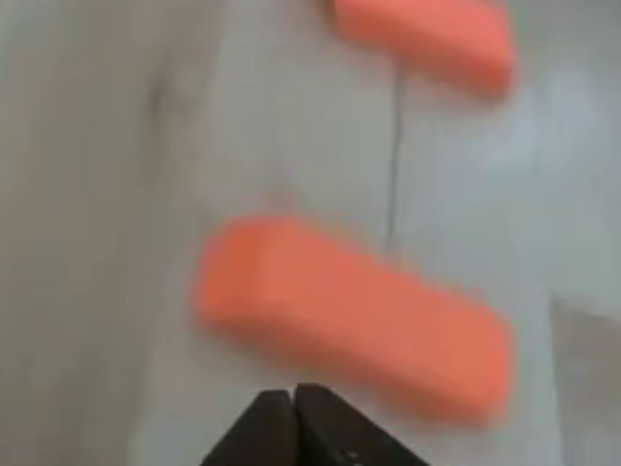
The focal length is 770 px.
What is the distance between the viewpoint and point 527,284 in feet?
0.584

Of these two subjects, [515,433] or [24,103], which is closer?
[24,103]

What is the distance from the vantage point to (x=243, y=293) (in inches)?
5.13

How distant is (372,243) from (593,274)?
0.064 m

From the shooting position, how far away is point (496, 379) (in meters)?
0.148

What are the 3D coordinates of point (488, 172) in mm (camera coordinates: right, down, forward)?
(42, -14, 191)

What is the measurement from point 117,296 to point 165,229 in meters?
0.017

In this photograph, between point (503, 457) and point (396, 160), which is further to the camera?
point (396, 160)

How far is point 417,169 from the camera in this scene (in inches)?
7.03

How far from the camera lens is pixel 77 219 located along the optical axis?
0.128 metres

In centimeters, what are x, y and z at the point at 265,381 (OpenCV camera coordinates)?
(-0.8, 2.6, 13.1)

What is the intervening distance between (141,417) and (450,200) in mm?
92

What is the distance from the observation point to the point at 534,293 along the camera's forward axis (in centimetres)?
17.8

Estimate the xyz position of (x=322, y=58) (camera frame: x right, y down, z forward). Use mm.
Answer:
(2, -39, 180)

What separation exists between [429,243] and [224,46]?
0.198ft

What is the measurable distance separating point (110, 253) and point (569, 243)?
4.56 inches

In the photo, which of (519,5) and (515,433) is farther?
(519,5)

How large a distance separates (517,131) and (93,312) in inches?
4.96

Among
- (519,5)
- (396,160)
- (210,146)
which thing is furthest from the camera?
(519,5)

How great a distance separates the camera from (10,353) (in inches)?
4.37

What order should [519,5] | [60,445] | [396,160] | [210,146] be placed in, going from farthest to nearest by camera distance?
[519,5]
[396,160]
[210,146]
[60,445]

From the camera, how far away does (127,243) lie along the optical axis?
131 mm

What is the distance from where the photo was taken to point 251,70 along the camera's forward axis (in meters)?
0.167
